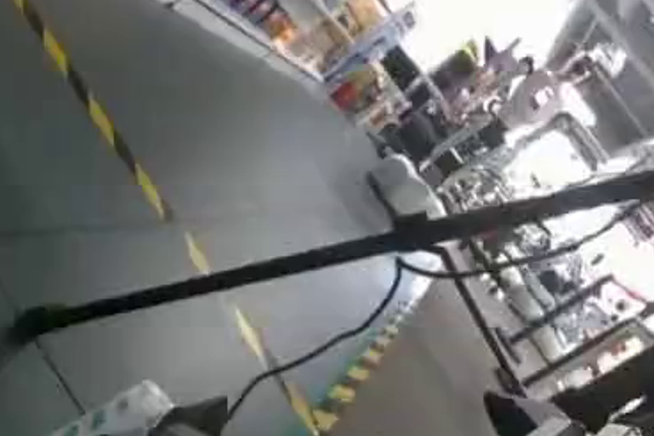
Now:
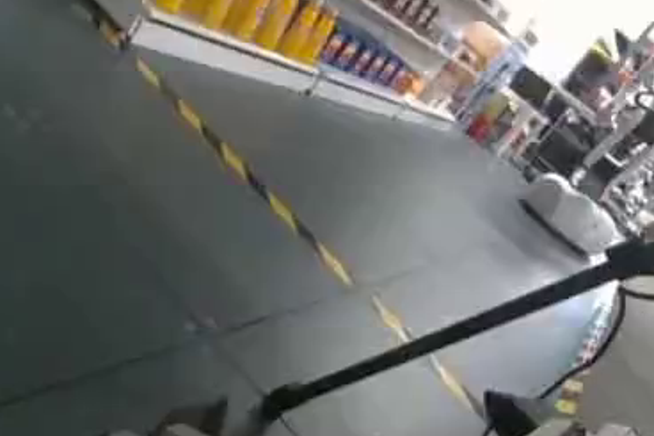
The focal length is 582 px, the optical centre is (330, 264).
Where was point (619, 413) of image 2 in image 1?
[406, 386]
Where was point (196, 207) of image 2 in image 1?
out of view
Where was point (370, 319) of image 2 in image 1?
[175, 255]
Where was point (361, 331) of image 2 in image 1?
[160, 266]
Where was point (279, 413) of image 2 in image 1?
[35, 336]
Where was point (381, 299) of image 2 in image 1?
[194, 238]
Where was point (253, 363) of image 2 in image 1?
[15, 277]
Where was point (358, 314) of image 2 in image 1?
[162, 248]
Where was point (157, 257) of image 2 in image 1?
out of view
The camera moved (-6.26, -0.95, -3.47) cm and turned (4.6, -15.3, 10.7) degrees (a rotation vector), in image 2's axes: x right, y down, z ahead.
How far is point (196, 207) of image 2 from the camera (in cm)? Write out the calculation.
In image 1: out of view, so can't triangulate
Estimated depth ≈ 105.4 cm
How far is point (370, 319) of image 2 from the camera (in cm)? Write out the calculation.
In image 1: (175, 255)
Lens distortion: small
Without the rotation = (175, 255) rotated by (-4.6, 15.3, -10.7) degrees = (338, 315)
Parallax in x = 338 - 370 = -32 px
Pixels from centre = 338 - 330 = 8 px
Depth = (focal length × move right - pixels from centre × move ahead) / parallax = (582 × (-6.26) - 8 × (-3.47)) / (-32) = (-3643.32 - (-27.76)) / (-32) = -3615.56 / (-32) = 113.0 cm
